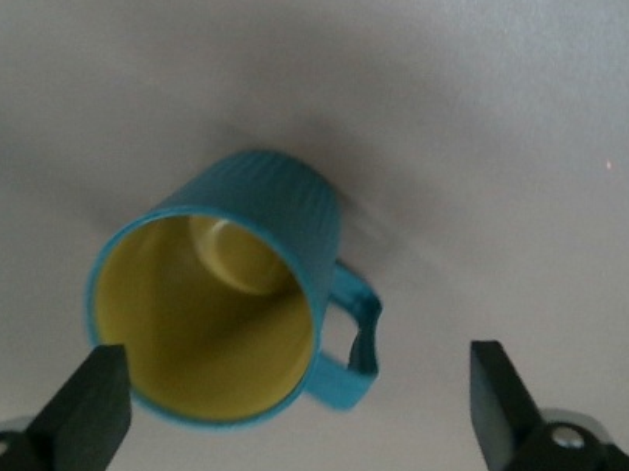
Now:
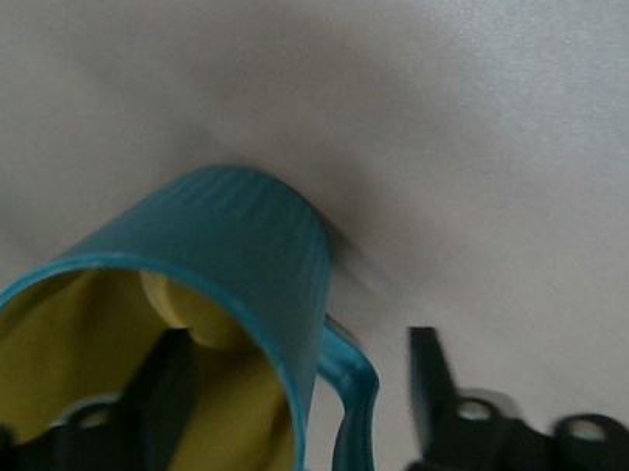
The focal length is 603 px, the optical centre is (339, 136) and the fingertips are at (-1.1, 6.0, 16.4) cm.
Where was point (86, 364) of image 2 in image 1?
[164, 301]
